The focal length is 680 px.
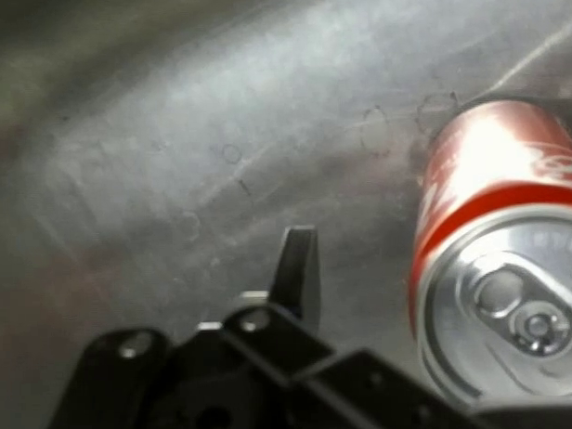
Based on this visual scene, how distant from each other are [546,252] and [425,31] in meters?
0.11

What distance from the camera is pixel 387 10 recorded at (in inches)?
8.78

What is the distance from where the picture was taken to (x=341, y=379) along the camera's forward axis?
0.10m

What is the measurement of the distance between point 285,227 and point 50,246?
8.7 centimetres

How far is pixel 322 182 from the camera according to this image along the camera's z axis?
0.25 metres

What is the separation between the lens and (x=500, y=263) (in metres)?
0.14

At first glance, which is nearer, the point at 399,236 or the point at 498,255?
the point at 498,255

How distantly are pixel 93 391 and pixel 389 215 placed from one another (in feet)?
0.52

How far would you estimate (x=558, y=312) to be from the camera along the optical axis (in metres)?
0.14

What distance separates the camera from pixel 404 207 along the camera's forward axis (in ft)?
0.80

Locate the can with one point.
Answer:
(500, 157)

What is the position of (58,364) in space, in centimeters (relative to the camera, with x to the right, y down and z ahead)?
(-7.9, 5.3, 25.6)

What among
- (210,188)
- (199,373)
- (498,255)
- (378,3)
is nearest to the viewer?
(199,373)

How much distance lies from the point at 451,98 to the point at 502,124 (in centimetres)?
3.6

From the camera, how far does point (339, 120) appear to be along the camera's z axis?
239mm

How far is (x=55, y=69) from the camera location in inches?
9.80

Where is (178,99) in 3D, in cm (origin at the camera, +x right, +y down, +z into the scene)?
(-3.8, -4.1, 25.0)
